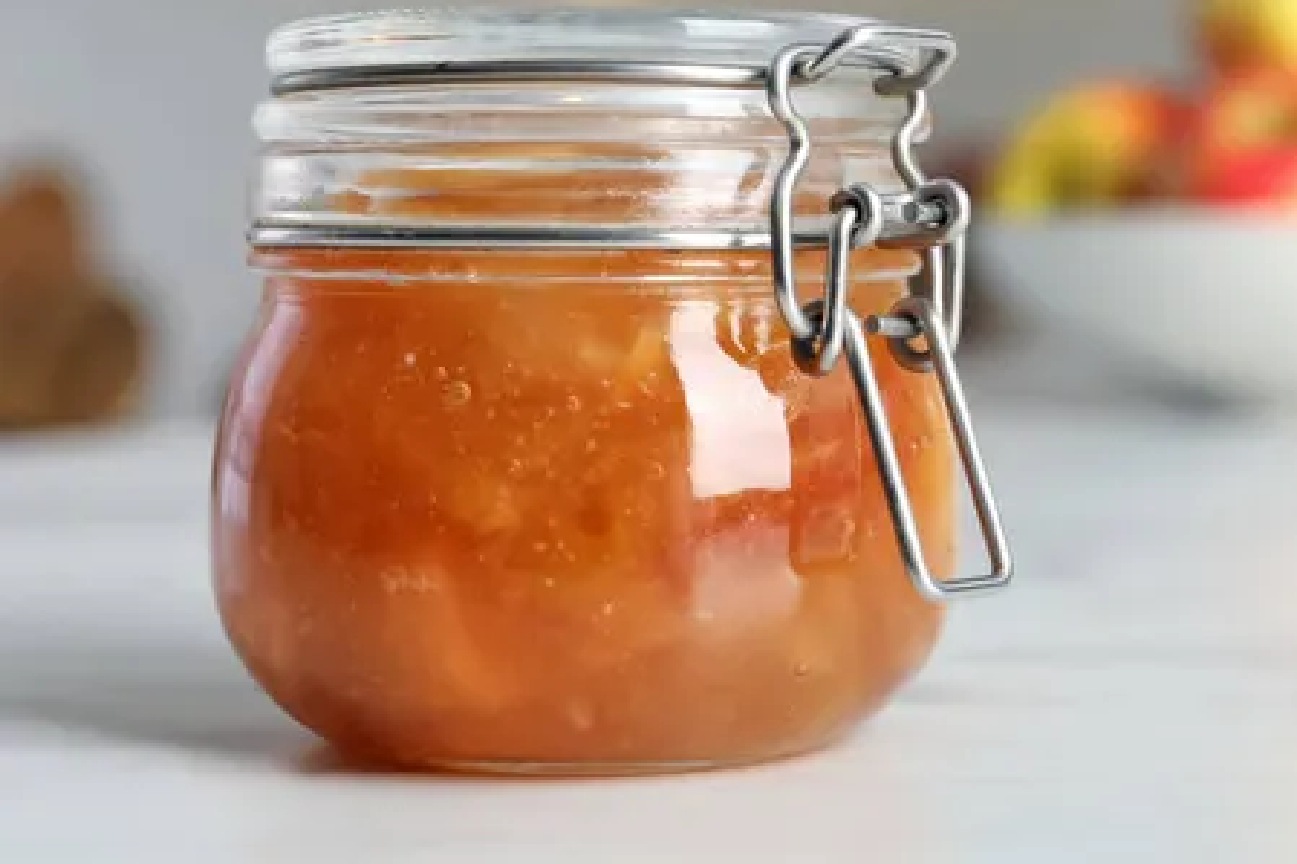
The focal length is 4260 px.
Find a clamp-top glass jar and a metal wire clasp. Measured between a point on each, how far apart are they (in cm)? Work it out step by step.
Clamp-top glass jar: at (596, 388), depth ≈ 59.5 cm
Metal wire clasp: at (917, 313), depth ≈ 61.9 cm
Offset in the image plane ≈ 4.6 cm
Depth offset = 61.9 − 59.5 = 2.4 cm
Total distance = √(offset in the image plane² + depth offset²) = √(4.6² + 2.4²) = 5.2 cm
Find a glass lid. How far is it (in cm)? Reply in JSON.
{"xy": [538, 44], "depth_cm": 59.9}
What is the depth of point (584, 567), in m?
0.592
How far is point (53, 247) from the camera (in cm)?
166.4
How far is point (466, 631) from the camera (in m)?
0.593
